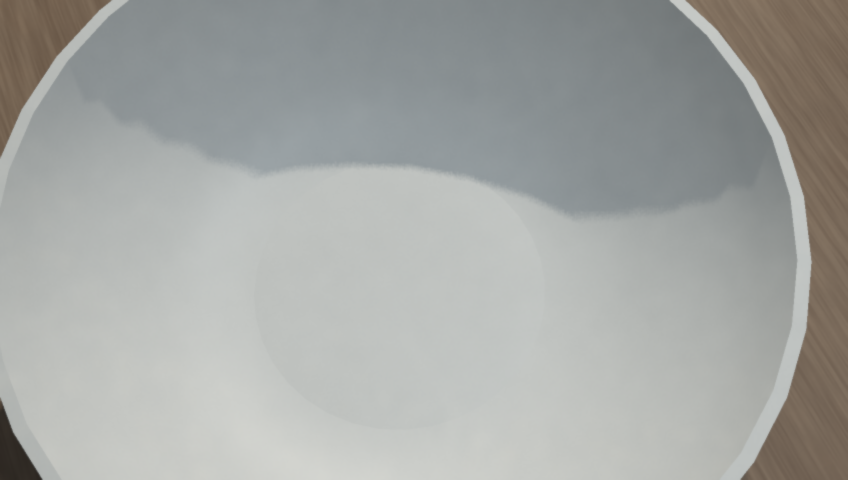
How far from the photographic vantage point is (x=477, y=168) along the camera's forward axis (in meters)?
0.295

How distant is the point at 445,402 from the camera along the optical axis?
10.53 inches

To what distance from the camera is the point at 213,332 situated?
0.900ft

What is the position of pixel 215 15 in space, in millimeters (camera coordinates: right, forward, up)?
(-54, 283, 58)

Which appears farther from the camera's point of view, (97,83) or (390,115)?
(390,115)

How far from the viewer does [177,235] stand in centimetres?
28.0

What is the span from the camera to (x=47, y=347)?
0.798 ft

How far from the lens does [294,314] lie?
27.7cm

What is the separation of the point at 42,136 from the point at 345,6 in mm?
87

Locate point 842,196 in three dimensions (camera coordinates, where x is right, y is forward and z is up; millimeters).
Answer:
(113, 295, 12)

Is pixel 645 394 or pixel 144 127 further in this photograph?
pixel 144 127

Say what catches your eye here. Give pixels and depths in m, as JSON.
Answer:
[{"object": "bowl", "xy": [398, 245], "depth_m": 0.285}]

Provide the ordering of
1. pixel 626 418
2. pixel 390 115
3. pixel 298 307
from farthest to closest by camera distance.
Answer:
pixel 390 115, pixel 298 307, pixel 626 418

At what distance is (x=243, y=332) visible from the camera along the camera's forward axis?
0.275 metres

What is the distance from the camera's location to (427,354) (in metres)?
0.273

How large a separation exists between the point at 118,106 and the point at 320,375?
8.4 cm

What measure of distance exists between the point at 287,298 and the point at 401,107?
0.205 ft

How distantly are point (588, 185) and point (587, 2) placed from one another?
0.047 metres
